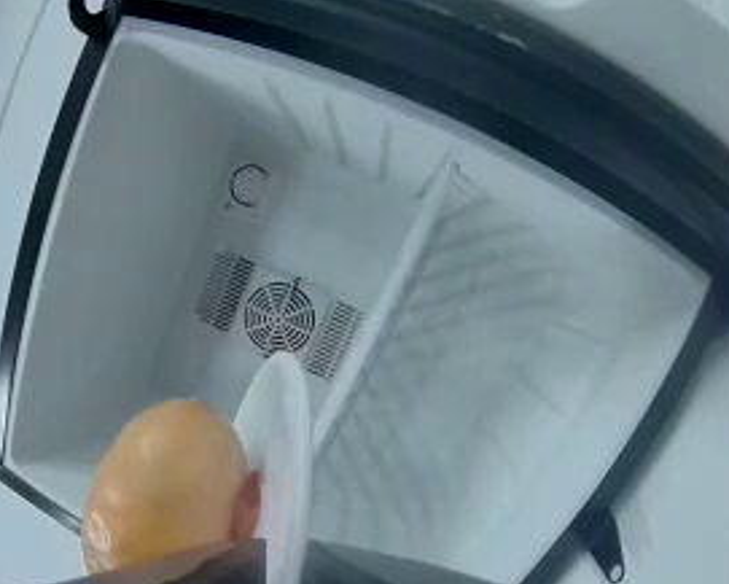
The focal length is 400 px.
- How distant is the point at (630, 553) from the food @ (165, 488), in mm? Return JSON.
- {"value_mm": 292}
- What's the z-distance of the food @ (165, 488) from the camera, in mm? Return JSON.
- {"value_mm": 120}
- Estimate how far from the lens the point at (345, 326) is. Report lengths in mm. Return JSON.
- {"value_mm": 443}
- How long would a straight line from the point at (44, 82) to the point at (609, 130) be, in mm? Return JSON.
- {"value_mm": 1301}
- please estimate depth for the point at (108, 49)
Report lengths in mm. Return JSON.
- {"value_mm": 219}
